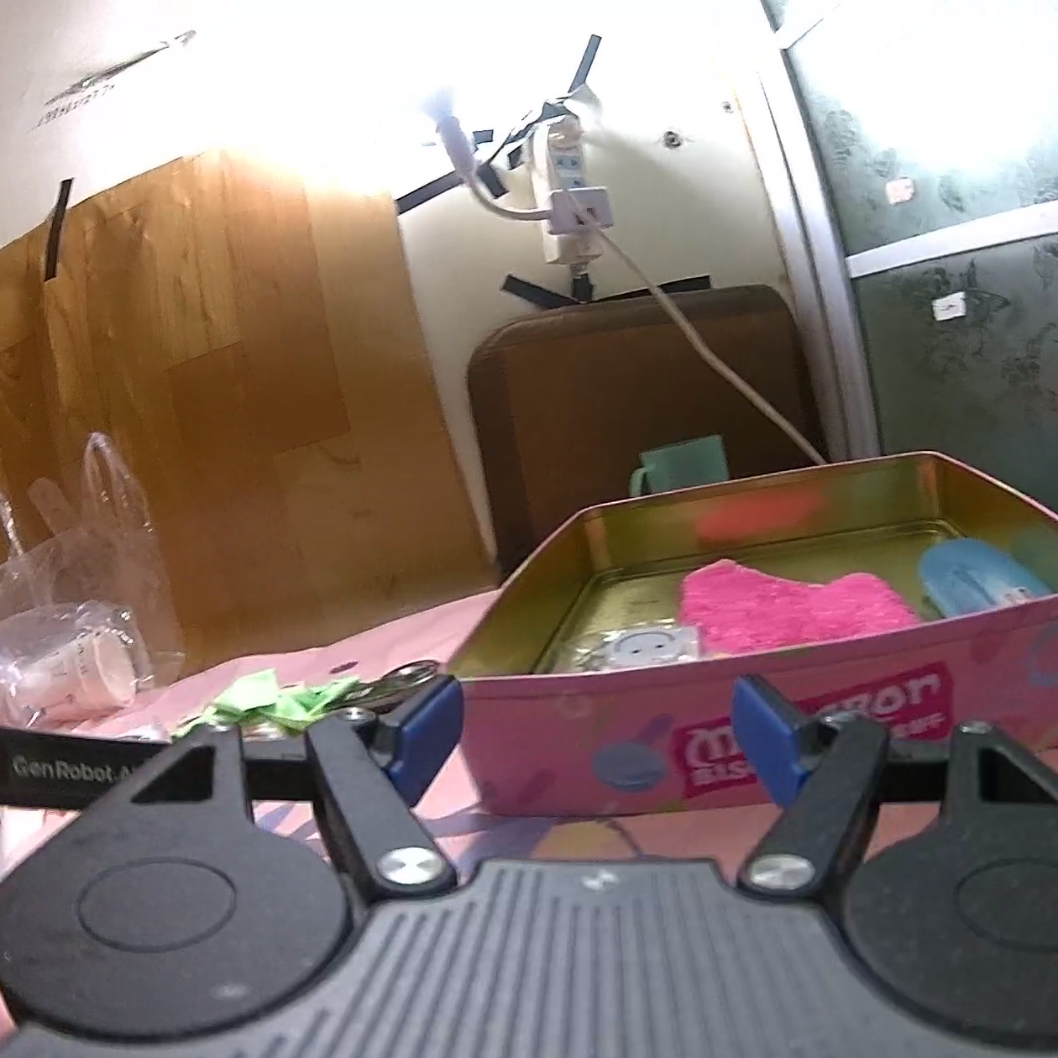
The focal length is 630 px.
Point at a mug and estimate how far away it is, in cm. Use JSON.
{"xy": [685, 463], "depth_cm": 58.2}
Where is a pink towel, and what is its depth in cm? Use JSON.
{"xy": [741, 608], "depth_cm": 37.5}
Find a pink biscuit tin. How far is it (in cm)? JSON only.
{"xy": [555, 741], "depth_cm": 23.8}
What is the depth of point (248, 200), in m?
0.495
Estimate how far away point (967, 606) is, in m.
0.286
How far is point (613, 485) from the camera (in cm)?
62.0
